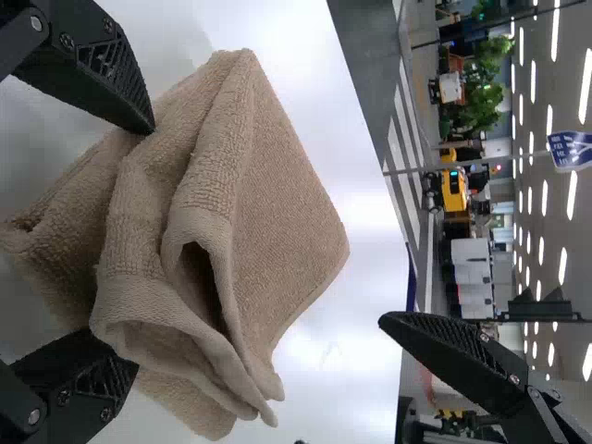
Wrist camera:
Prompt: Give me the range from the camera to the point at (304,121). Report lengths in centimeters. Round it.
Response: 42 centimeters

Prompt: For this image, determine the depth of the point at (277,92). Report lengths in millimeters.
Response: 370 millimeters

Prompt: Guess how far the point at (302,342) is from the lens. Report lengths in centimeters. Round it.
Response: 38 centimeters

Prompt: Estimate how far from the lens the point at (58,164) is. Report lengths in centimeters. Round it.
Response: 18 centimeters

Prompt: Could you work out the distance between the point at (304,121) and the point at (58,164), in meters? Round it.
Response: 0.29 meters

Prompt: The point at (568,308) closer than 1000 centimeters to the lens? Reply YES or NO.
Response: YES

